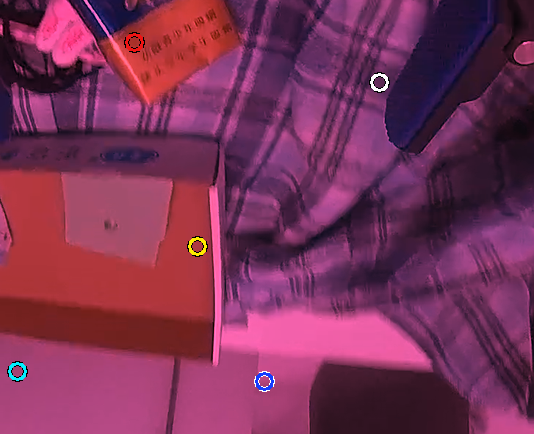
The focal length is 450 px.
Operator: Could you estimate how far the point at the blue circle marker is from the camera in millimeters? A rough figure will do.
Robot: 2267 millimeters
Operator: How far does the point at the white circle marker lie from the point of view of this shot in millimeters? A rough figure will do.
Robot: 207 millimeters
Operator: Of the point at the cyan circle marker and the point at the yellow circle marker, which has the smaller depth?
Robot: the point at the yellow circle marker
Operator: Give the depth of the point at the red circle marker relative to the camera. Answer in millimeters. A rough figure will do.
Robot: 159 millimeters
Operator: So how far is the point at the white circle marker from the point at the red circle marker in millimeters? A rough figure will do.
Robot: 114 millimeters
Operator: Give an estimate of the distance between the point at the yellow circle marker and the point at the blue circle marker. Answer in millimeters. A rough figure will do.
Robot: 2134 millimeters
